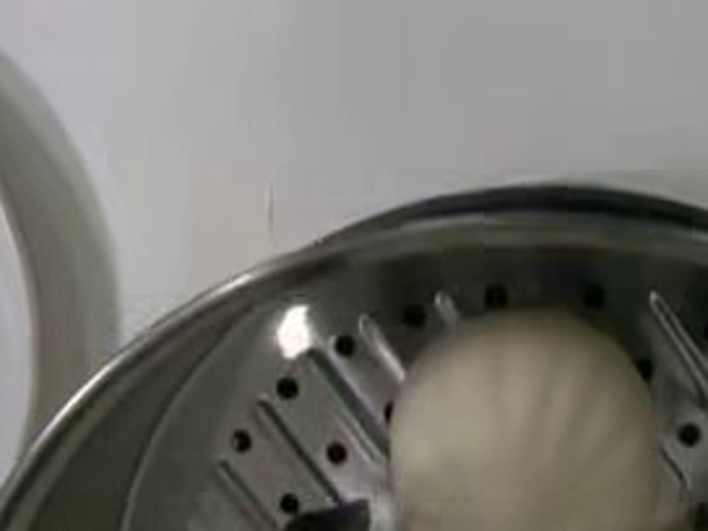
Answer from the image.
whats closer to the camera the steamed baozi at column 524, row 456 or the spot at column 206, row 14
Answer in a sentence.
The steamed baozi at column 524, row 456 and the spot at column 206, row 14 differ in depth, and the closer of them is the steamed baozi at column 524, row 456.
the spot at column 701, row 32 or the spot at column 493, row 464 nearer to camera
Answer in a sentence.
Of the two, the spot at column 701, row 32 and the spot at column 493, row 464, the one nearest the camera is the spot at column 493, row 464.
how far away is the spot at column 514, row 76 from the camera in this shot
Answer in a sentence.
The spot at column 514, row 76 is at a depth of 374 mm.
